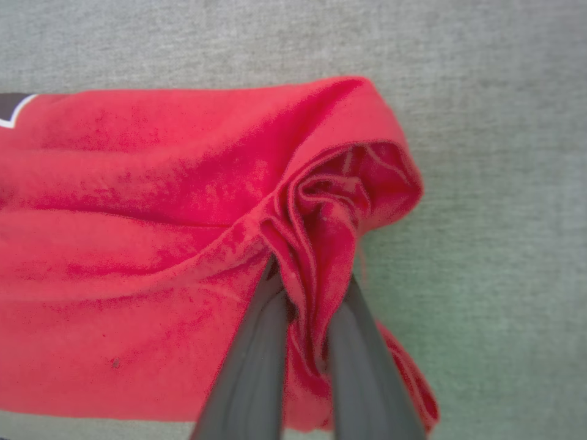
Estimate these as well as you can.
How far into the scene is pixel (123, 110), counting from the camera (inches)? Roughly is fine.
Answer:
4 inches
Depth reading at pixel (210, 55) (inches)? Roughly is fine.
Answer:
4 inches
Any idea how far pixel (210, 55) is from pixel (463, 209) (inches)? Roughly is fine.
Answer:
4 inches
